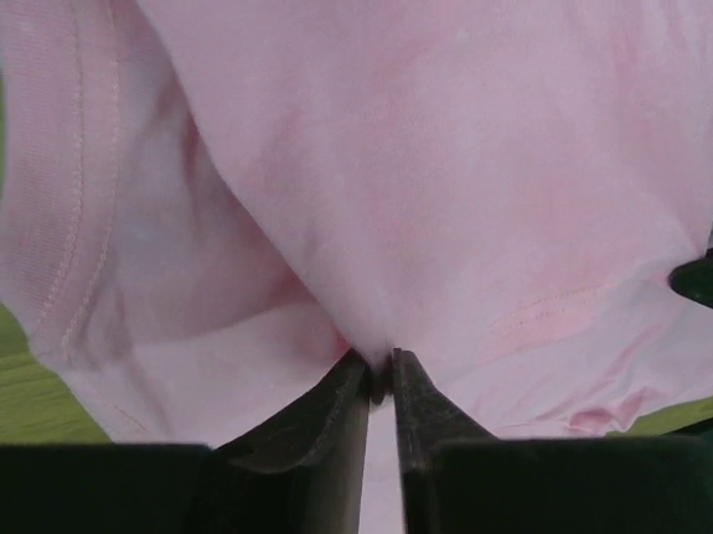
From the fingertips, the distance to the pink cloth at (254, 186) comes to 0.06m.
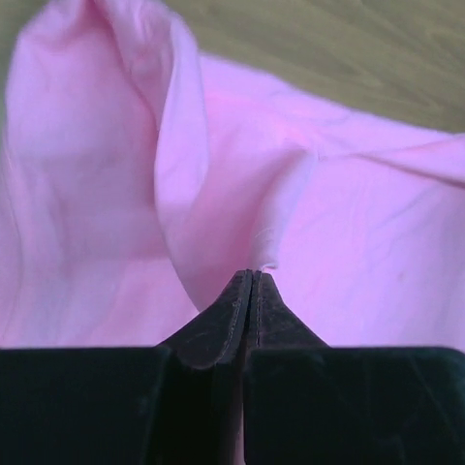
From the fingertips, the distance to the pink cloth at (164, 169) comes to 0.10m.
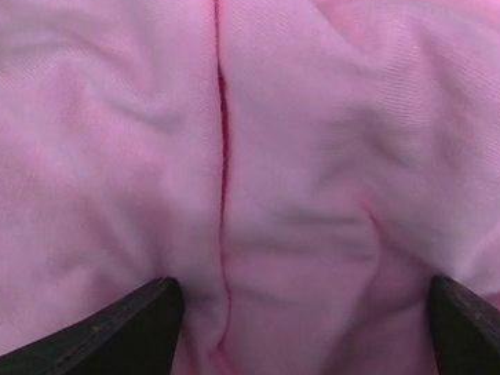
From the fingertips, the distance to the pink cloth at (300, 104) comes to 0.05m.
